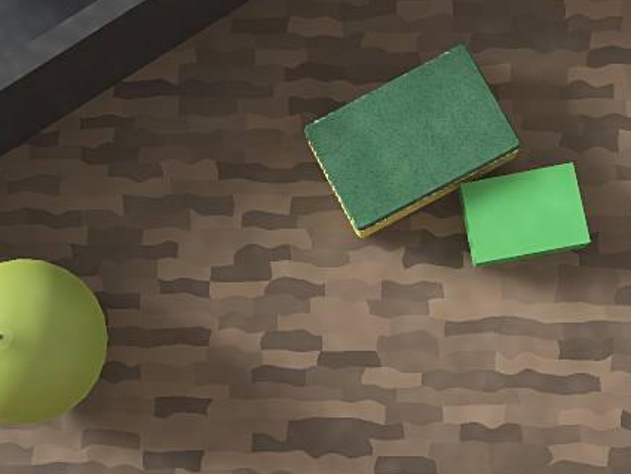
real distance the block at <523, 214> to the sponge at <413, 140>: 6.3 centimeters
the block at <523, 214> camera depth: 58.1 centimeters
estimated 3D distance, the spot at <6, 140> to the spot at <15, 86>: 5.9 centimeters
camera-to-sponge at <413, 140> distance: 58.0 centimeters
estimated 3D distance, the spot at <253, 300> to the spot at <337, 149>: 8.8 centimeters
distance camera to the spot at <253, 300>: 60.4 centimeters
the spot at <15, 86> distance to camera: 55.6 centimeters
